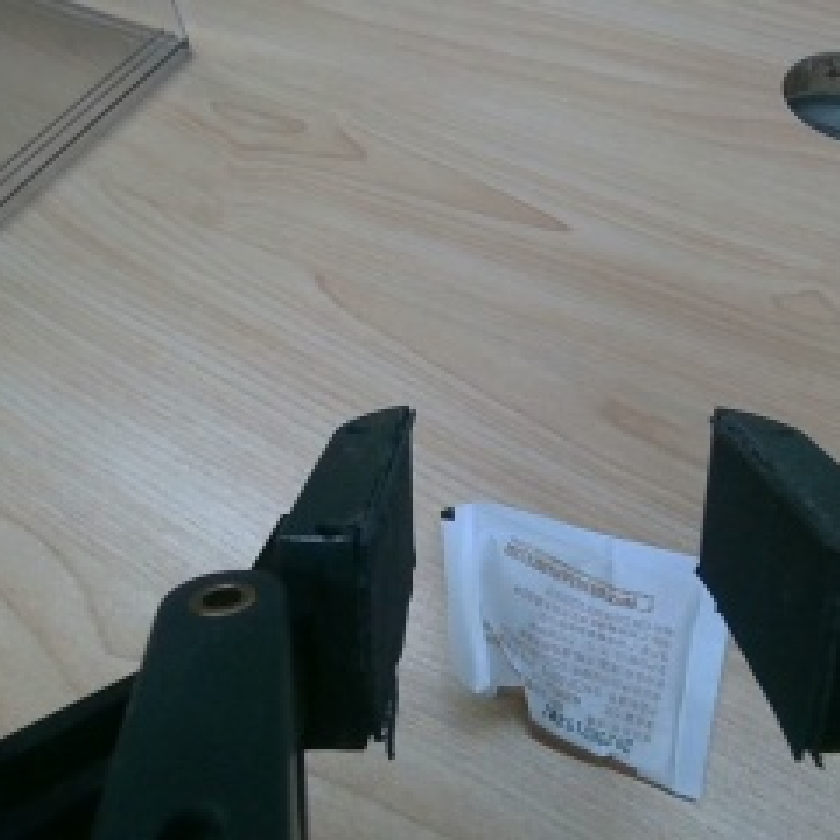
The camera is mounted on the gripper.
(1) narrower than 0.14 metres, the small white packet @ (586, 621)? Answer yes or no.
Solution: yes
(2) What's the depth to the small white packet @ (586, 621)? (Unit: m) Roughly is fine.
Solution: 0.16
